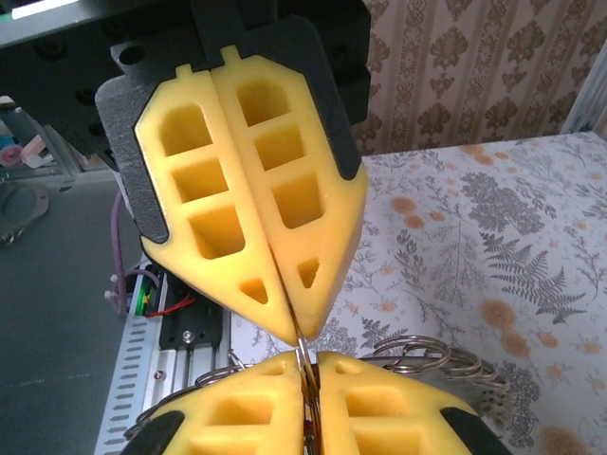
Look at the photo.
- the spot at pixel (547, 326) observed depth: 42.9 cm
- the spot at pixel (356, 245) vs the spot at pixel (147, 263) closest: the spot at pixel (356, 245)
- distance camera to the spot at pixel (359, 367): 7.9 cm
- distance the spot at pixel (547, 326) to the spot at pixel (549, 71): 52.7 cm
